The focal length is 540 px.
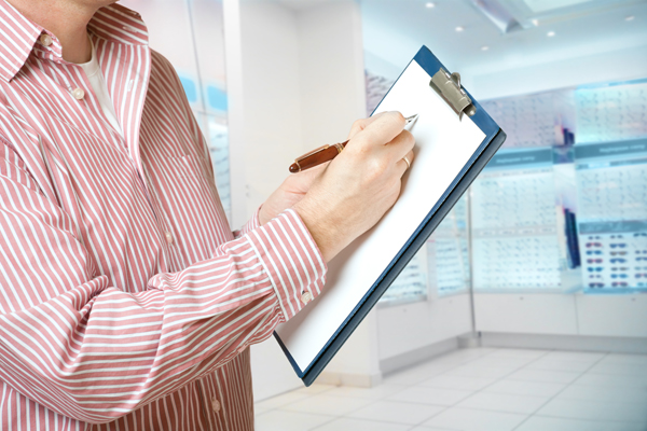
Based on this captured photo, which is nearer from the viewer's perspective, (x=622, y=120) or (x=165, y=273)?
(x=165, y=273)

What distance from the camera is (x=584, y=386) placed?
12.7ft

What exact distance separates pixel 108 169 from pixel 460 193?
0.52m

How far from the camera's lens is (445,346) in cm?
554

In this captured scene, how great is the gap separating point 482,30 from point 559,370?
3069 millimetres

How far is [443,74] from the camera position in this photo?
76cm

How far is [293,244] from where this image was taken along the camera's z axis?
26.3 inches

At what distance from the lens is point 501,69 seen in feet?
17.4

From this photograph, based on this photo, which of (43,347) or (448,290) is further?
(448,290)

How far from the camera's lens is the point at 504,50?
516 centimetres

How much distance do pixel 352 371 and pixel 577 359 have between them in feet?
6.68

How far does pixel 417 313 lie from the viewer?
5.03 meters

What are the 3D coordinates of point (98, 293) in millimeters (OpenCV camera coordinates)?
(-269, 94, 650)

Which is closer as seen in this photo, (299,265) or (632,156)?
(299,265)

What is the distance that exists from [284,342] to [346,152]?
361 millimetres

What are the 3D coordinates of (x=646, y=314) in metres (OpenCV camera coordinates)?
(2.74, 0.84, 4.61)

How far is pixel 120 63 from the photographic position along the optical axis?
997mm

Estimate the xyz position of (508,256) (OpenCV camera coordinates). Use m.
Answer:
(1.92, 0.43, 5.63)

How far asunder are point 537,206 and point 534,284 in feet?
2.59

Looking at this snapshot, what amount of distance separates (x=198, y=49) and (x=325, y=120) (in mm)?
1588

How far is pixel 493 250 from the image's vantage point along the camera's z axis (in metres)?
5.80

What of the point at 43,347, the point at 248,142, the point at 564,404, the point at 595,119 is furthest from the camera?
the point at 595,119

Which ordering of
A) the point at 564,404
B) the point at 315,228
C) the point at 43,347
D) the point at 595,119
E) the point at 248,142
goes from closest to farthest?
the point at 43,347 → the point at 315,228 → the point at 564,404 → the point at 248,142 → the point at 595,119
